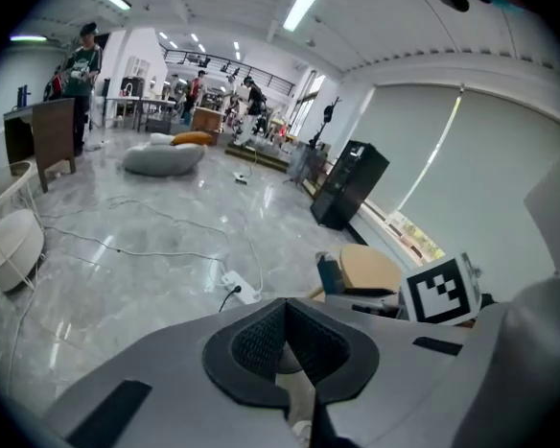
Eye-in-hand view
Which of the box seen at <330, 270> and pixel <198, 188> is the camera farther from?

Pixel <198, 188>

Answer this for the image: pixel <322, 116> closer to the camera than pixel <248, 233>? Return a boolean.

False

What distance separates pixel <198, 203> from the camera? Use centimetres.

113 centimeters

How far from the box seen at <330, 270> is pixel <248, 233>? Use centimetres.

92 centimeters

